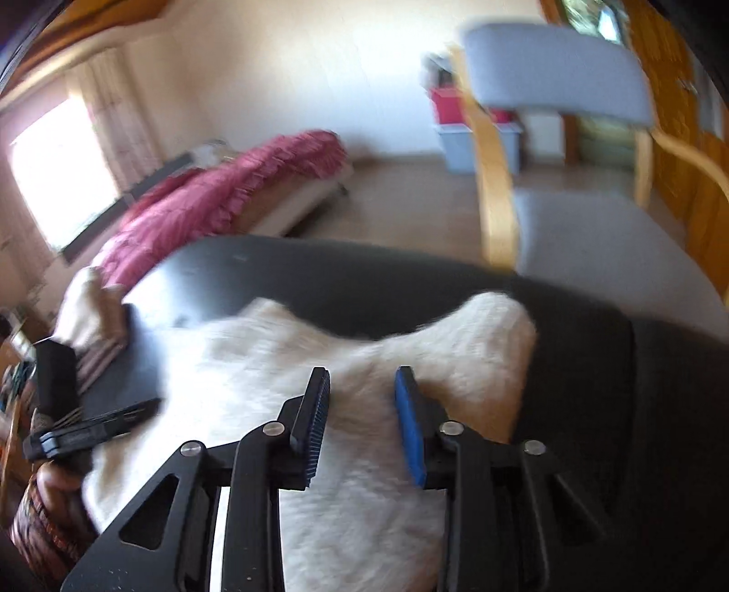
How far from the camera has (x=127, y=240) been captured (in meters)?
1.043

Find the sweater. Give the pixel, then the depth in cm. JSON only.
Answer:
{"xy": [228, 364], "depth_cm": 17.4}

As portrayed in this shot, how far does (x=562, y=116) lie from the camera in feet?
4.259

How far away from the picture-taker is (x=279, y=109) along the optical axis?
229.7cm

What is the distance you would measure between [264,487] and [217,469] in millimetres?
20

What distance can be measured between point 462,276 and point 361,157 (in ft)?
8.313

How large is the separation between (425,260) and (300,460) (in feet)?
0.801

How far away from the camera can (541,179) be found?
4.673 feet

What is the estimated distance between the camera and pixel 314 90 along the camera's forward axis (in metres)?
2.033

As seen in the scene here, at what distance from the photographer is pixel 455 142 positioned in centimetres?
156.3

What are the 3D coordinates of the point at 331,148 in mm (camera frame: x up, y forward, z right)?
(1020, 1617, -190)

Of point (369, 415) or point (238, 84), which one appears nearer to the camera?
point (369, 415)

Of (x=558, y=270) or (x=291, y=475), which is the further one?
(x=558, y=270)

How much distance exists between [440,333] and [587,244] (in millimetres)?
382

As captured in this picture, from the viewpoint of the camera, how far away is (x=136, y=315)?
0.436 meters

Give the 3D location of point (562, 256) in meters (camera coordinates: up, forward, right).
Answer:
(0.073, 0.332, 0.296)

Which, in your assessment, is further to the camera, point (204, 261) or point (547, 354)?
point (204, 261)

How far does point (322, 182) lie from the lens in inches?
64.32
